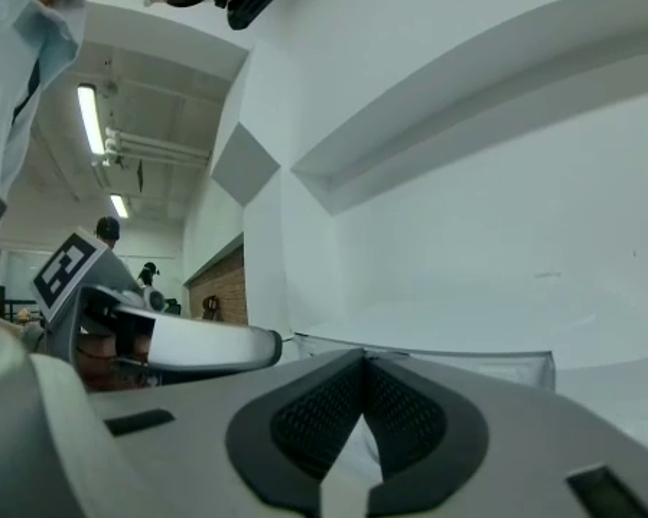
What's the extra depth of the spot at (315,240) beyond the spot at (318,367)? It's 0.605 m deeper.
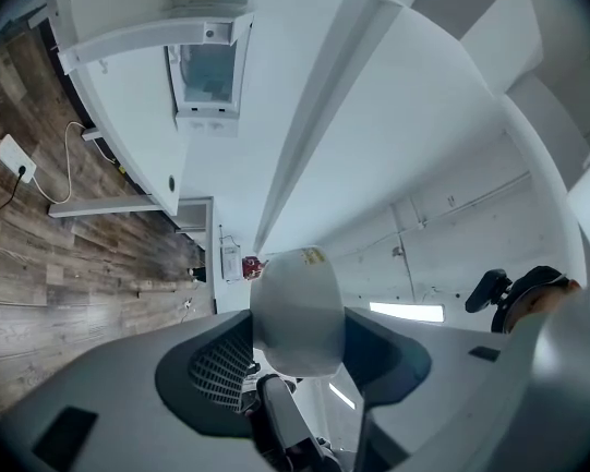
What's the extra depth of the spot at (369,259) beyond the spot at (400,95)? It's 2.139 m deeper.
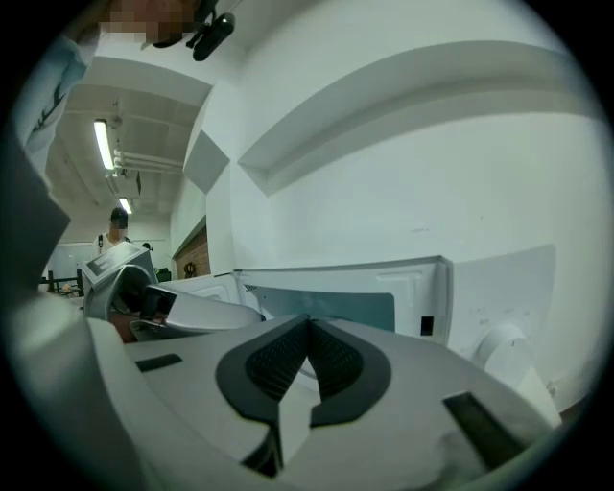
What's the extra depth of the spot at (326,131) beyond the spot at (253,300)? It's 0.168 m deeper.
